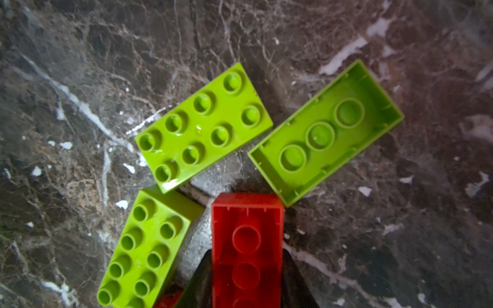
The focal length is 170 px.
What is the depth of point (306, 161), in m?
0.085
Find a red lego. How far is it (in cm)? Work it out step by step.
Location: (247, 215)
Endpoints: (212, 250), (282, 250)
Size in pixels = 282 − 212 = 70 px
Real size ≈ 3.1 cm
Depth = focal length × real size ÷ size in pixels = 170 × 3.1 ÷ 70 = 7.5 cm
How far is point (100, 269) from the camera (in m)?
0.117
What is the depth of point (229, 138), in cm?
7.8
